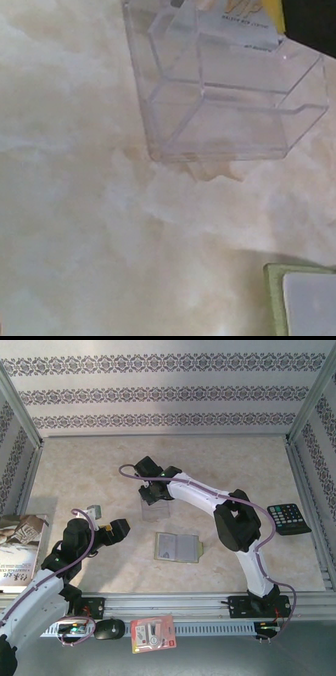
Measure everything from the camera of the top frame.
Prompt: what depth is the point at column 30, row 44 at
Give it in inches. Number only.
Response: 9.1

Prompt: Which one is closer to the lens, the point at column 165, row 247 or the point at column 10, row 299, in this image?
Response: point at column 10, row 299

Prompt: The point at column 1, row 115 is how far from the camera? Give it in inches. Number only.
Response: 8.4

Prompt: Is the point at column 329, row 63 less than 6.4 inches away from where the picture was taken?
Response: No.

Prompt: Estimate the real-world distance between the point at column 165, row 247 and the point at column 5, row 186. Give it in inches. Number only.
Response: 3.2

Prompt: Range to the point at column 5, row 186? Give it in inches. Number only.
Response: 8.1

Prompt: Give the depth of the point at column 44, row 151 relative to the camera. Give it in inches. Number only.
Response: 8.7

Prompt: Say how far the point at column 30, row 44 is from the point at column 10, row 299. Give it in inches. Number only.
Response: 4.5

